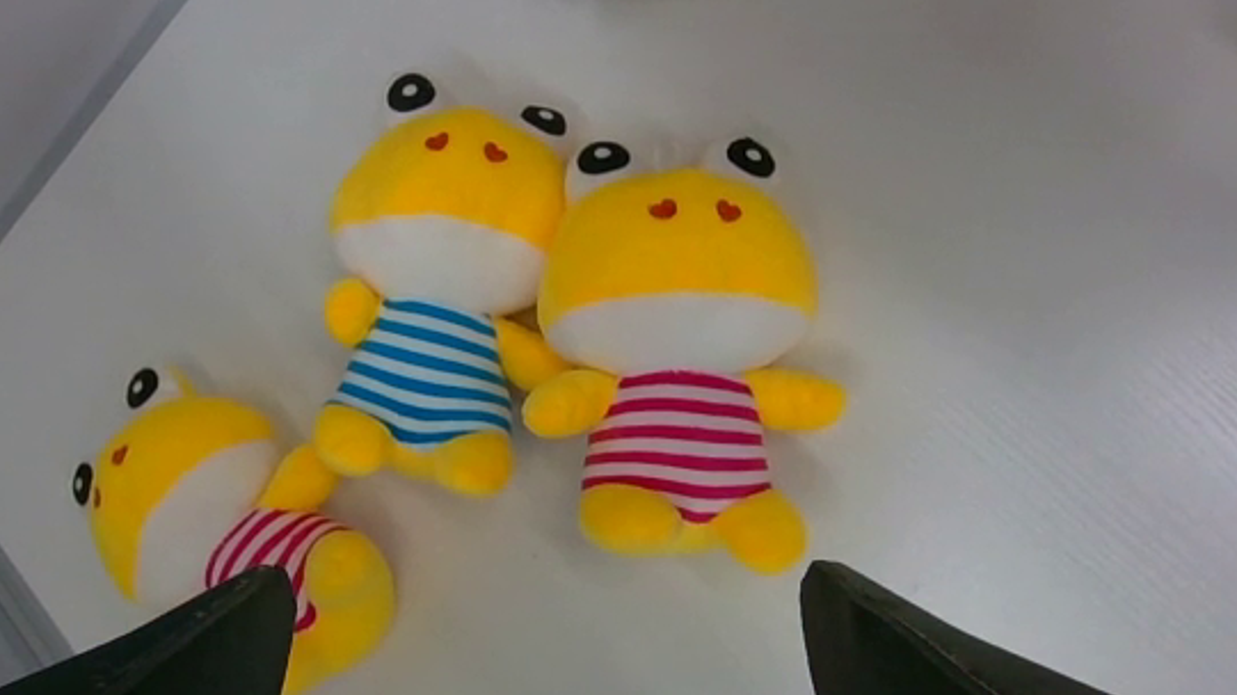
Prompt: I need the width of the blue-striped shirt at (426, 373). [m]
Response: 0.08 metres

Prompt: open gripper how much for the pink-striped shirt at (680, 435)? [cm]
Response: 8 centimetres

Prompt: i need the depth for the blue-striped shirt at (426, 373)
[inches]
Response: 16 inches

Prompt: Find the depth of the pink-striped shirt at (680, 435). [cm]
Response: 38 centimetres

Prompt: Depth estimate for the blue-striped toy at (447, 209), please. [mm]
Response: 396 millimetres

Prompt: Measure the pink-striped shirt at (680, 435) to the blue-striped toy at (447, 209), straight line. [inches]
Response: 6 inches

